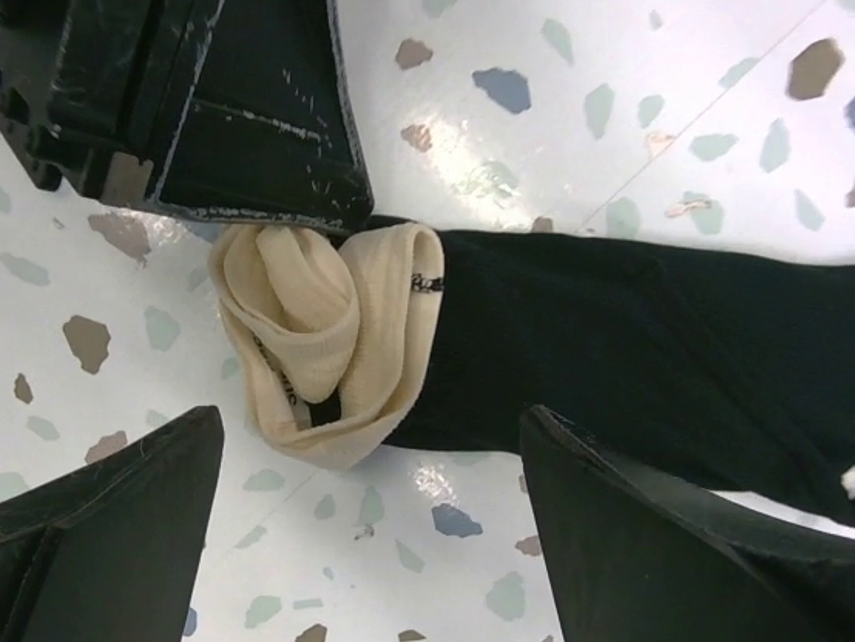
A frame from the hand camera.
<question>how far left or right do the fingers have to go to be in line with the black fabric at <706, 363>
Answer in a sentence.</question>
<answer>Measured sideways from the fingers, the position of the black fabric at <706, 363> is 4.4 inches right.</answer>
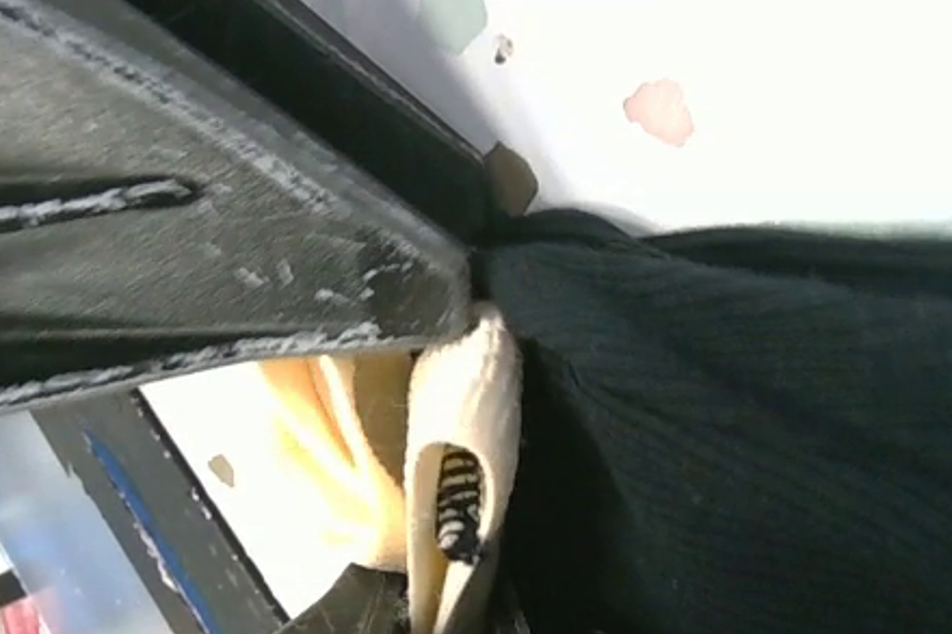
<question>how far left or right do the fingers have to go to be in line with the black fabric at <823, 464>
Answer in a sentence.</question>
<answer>Measured sideways from the fingers, the position of the black fabric at <823, 464> is 1.4 inches right.</answer>
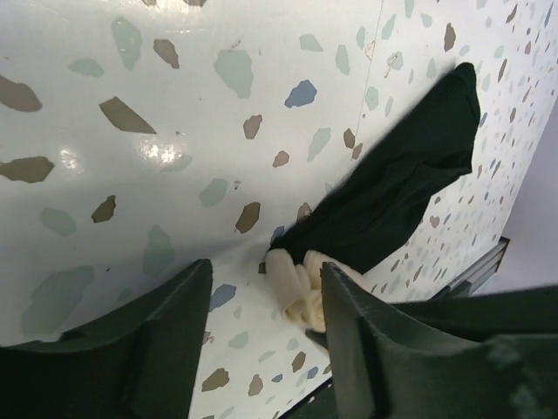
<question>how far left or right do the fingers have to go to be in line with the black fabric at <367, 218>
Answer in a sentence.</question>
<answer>Measured sideways from the fingers, the position of the black fabric at <367, 218> is 2.4 inches right.</answer>
